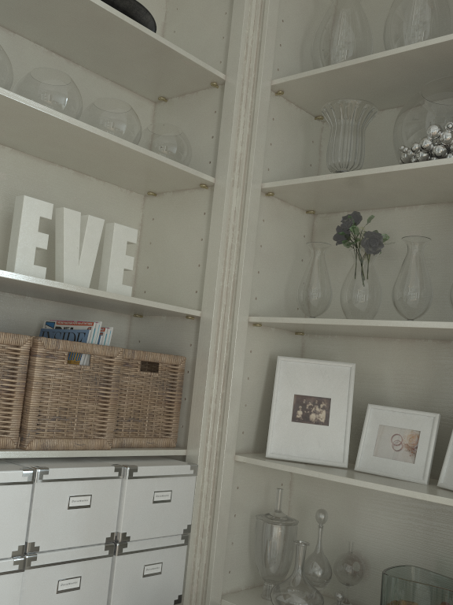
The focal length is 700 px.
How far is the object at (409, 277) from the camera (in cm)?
193.6
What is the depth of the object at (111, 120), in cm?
198.9
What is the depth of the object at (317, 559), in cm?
206.9
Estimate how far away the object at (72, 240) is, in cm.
187.7
